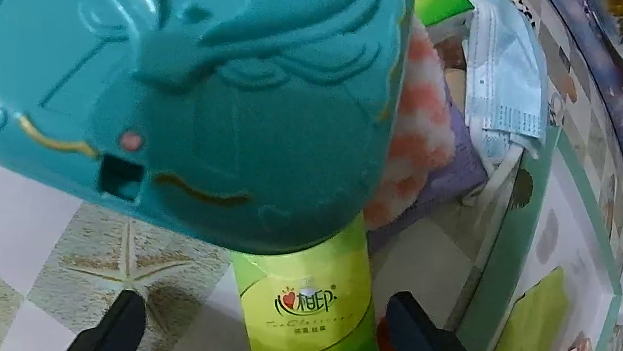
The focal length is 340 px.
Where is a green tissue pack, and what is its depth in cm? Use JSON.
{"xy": [310, 311], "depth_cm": 11.0}
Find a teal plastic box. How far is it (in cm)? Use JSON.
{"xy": [181, 43], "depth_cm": 4.3}
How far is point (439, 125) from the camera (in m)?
0.104
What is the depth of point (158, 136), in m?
0.043
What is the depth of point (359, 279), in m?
0.107
